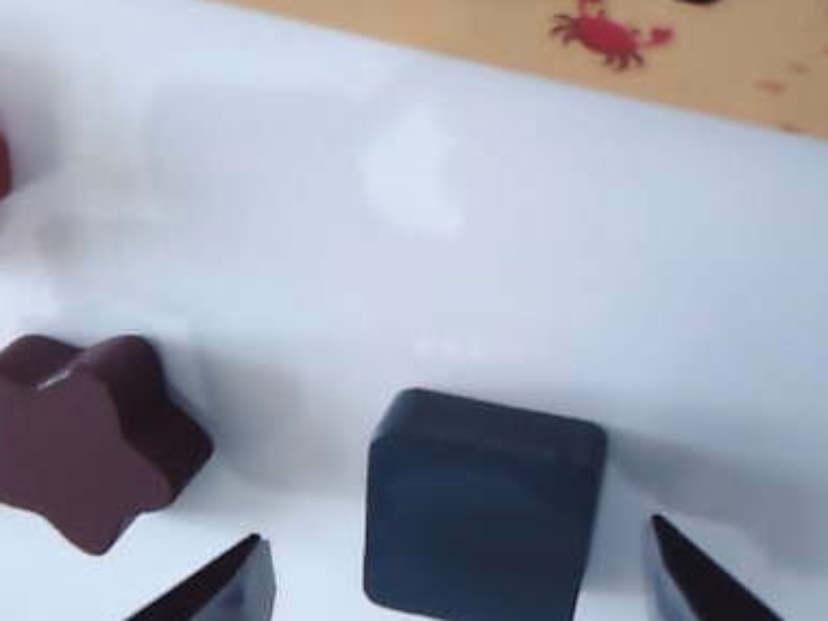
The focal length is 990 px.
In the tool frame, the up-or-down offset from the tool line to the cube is 0.5 centimetres up.
